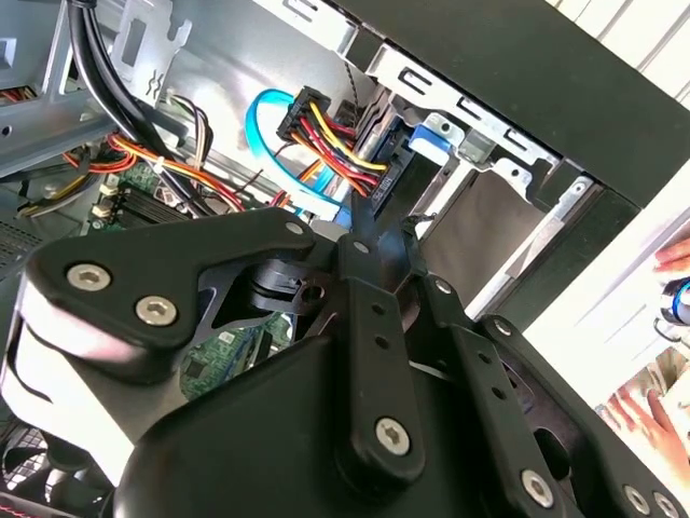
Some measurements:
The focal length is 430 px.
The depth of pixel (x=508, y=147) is 16.3 cm.
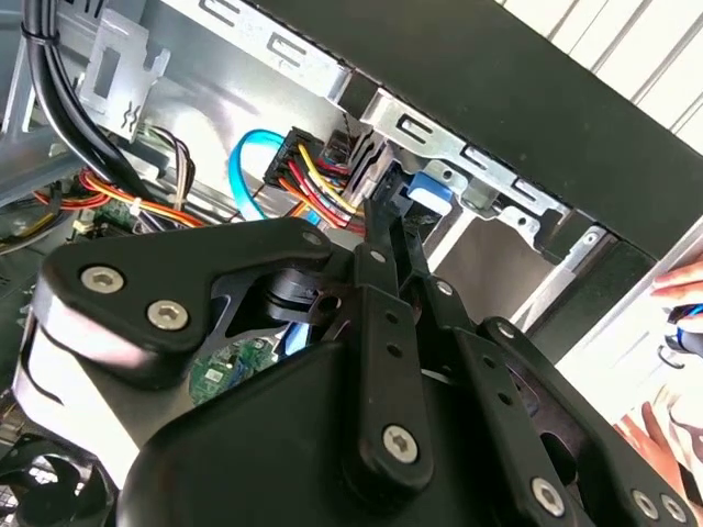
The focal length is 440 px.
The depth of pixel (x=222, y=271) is 8.6 cm.
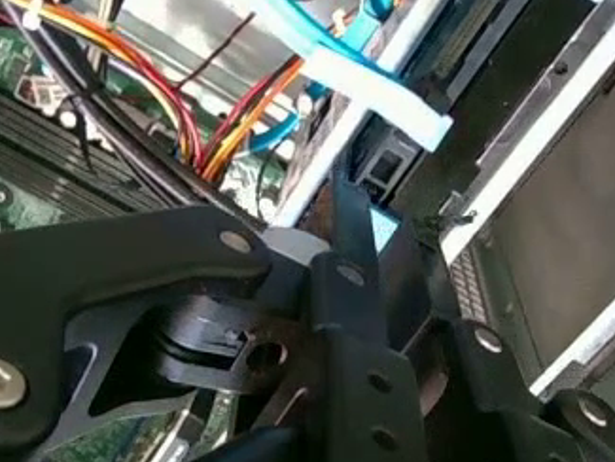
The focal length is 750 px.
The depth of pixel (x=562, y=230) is 28.1 cm.
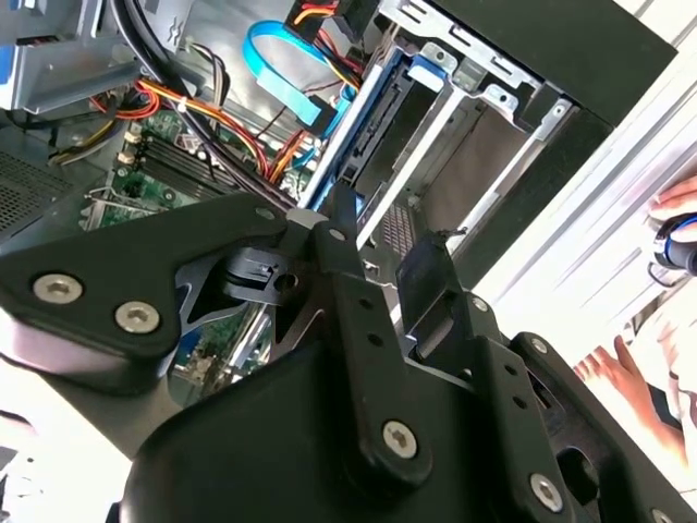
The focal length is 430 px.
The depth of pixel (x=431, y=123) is 21.2 cm.
